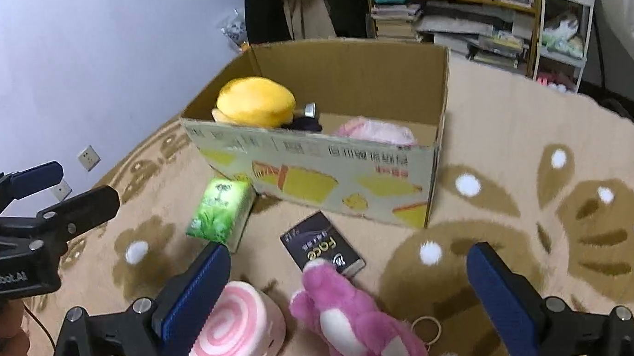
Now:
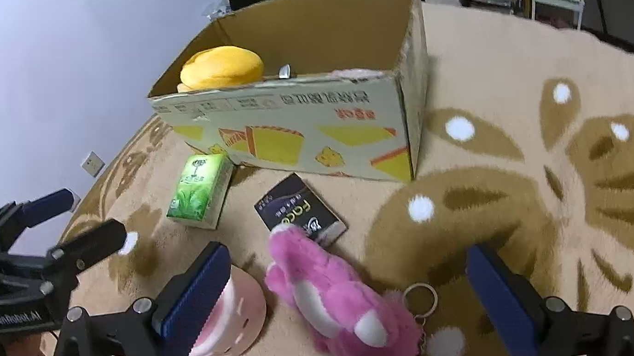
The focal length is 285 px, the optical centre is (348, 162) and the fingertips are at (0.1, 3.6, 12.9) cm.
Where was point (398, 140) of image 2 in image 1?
[423, 196]
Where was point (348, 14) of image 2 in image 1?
[380, 68]
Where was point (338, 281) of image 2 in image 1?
[366, 310]
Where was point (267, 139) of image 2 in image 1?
[300, 179]
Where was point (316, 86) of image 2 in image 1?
[364, 146]
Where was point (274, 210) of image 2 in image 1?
[301, 244]
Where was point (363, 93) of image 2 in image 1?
[404, 158]
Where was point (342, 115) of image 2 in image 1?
[380, 171]
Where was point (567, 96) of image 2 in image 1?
[563, 162]
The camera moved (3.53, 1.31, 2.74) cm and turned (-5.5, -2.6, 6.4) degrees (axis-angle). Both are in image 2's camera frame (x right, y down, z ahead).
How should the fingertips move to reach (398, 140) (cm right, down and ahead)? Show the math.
In image 1: (423, 196)
Lens distortion: small
With the camera's turn undone = (423, 196) rotated by (5.5, 2.6, -6.4) degrees = (438, 159)
Parallax in x = 438 - 398 = 40 px
Pixels from centre = 438 - 348 = 90 px
Depth = (focal length * move right - pixels from centre * move ahead) / parallax = (285 * 3.53 - 90 * 2.74) / 40 = (1006.05 - 246.6) / 40 = 759.45 / 40 = 19.0 cm
Right of the camera = (x - centre x) * depth / focal length = (398 - 348) * 19.0 / 285 = 3.3 cm
Down from the camera = (y - centre y) * depth / focal length = (140 - 162) * 19.0 / 285 = -1.5 cm
From the fingertips = (right, down, depth) - fingertips = (3.3, -1.5, 19.0) - (0.1, 3.6, 12.9) = (3.2, -5.1, 6.1) cm
Would closing now pinch that exact spot? no
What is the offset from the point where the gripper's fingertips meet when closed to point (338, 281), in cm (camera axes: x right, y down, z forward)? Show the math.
In image 1: (366, 310)
Lens distortion: too large to triangulate
Depth by eye ≈ 15.1 cm
Right of the camera ≈ -0.5 cm
Down from the camera ≈ 6.7 cm
From the fingertips = (right, down, depth) - fingertips = (-0.5, 6.7, 15.1) - (0.1, 3.6, 12.9) = (-0.6, 3.1, 2.2) cm
Would closing now pinch that exact spot? no
